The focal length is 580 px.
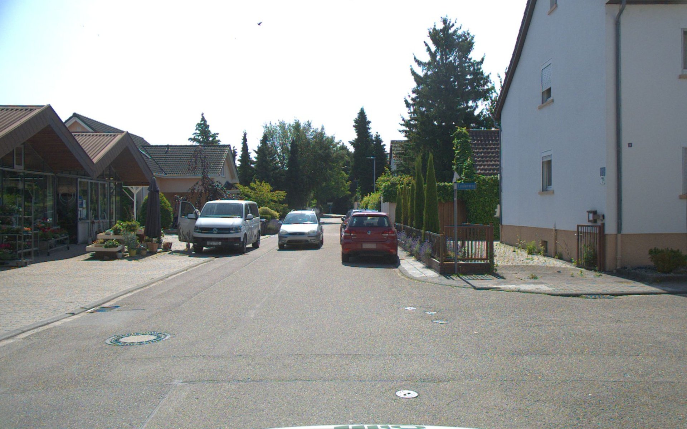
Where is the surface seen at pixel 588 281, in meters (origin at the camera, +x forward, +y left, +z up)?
(12.40, -5.13, -1.45)

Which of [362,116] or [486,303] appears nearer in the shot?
[486,303]

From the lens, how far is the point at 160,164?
44926mm

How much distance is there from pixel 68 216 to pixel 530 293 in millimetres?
22447

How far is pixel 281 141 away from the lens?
6635 cm

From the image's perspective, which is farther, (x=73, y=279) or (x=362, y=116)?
(x=362, y=116)

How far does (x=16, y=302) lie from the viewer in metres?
10.6

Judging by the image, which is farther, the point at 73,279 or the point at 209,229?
the point at 209,229

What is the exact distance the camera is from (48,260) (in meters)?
19.1

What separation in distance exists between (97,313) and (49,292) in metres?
3.04

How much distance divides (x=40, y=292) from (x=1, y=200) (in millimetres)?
8147

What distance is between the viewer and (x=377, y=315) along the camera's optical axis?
28.2 feet

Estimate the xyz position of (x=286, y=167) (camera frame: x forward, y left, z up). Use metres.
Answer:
(63.10, 6.91, 4.59)

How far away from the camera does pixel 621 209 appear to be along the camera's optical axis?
14.1 m

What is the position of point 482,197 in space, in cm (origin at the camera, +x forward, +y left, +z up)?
(2836, -656, 61)

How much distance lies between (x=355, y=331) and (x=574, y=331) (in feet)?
9.34

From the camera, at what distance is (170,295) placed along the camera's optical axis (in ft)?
37.3

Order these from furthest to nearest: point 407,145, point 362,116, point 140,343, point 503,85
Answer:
point 362,116 > point 407,145 > point 503,85 > point 140,343

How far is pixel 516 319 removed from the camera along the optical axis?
27.2ft

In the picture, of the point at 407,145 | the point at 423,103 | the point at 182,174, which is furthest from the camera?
the point at 407,145

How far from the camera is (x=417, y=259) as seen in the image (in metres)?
18.1

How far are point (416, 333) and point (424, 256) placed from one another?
894 cm

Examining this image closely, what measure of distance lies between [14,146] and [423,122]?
4309 cm
